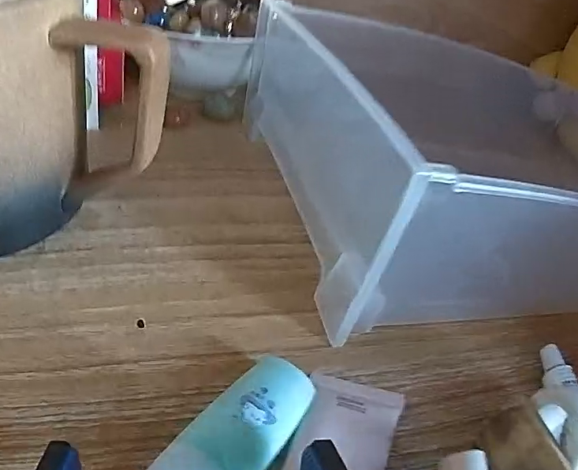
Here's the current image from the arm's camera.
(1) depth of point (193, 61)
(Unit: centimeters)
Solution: Maybe 25.5cm.
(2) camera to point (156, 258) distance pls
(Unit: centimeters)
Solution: I'd estimate 18.6cm.
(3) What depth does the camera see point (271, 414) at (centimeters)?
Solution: About 13.2cm from the camera.
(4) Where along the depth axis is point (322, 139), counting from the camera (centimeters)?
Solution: Maybe 18.0cm.
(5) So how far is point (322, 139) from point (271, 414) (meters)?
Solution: My estimate is 0.101m.
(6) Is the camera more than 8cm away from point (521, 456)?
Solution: Yes
